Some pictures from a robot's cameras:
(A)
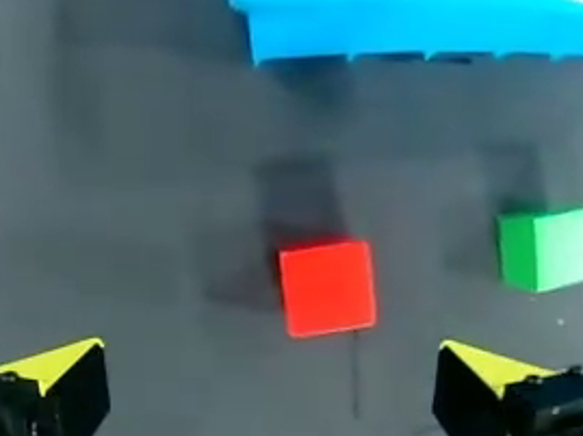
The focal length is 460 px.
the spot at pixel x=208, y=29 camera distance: 17 centimetres
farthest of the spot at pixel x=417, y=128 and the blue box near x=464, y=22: The spot at pixel x=417, y=128
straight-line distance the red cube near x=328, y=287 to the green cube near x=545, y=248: 8 centimetres
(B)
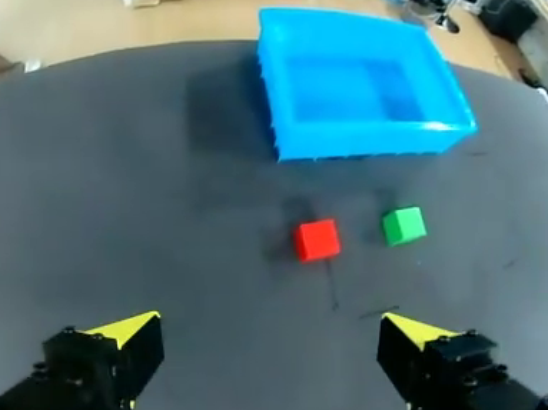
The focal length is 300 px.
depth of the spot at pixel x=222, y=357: 23 centimetres
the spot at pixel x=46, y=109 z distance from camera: 28 centimetres
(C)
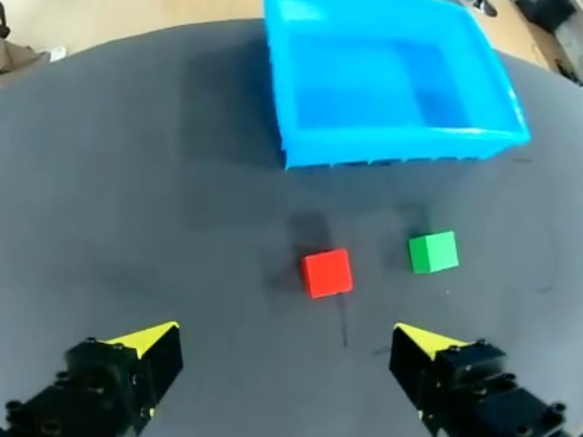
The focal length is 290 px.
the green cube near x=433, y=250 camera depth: 21 centimetres
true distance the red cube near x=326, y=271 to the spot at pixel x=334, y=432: 15 centimetres
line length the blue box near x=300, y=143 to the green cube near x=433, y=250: 13 centimetres
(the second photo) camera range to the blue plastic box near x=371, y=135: 26 centimetres
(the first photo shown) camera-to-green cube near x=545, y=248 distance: 15 centimetres
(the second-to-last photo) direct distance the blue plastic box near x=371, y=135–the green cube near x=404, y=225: 9 centimetres
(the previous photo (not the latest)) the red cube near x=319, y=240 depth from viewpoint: 25 centimetres
